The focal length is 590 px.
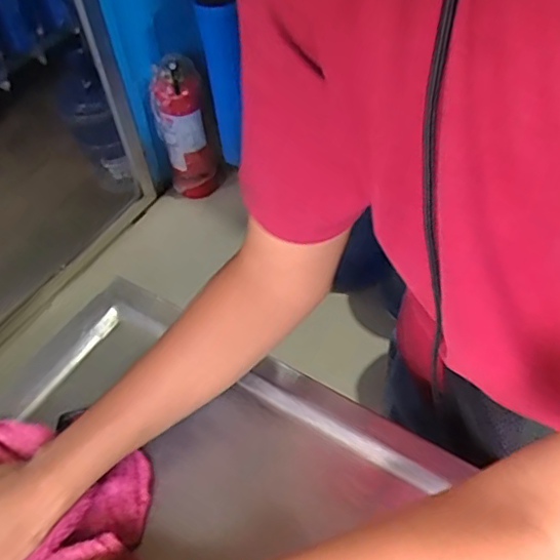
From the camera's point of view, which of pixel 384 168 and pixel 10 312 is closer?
pixel 384 168

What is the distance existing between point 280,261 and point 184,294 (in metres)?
1.549

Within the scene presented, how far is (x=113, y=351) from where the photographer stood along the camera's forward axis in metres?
0.563

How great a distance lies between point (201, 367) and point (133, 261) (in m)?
1.460

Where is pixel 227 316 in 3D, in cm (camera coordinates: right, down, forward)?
(-4.0, 2.7, 44.4)

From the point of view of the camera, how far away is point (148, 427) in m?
0.438

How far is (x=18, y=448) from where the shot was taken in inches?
19.05

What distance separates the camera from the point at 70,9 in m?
2.098

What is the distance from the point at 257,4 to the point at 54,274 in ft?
5.054

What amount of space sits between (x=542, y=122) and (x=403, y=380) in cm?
42.3

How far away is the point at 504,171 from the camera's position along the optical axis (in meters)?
0.277

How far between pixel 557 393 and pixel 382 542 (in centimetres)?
15.1

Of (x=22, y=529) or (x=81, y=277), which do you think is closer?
(x=22, y=529)

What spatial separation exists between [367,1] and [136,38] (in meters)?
1.463

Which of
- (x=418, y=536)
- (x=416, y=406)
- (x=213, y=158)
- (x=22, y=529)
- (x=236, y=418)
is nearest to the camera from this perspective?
(x=418, y=536)

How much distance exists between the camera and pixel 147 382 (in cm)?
44.1

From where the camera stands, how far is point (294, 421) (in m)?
0.507

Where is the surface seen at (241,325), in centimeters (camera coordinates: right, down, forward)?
(-2.9, 3.4, 44.2)

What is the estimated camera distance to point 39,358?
0.536 metres

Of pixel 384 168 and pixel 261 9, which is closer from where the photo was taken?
pixel 261 9

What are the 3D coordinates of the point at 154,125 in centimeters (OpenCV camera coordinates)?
(-37.1, -45.5, 174.8)

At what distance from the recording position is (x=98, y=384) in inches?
21.94

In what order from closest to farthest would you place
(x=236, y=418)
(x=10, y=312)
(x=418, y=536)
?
1. (x=418, y=536)
2. (x=236, y=418)
3. (x=10, y=312)
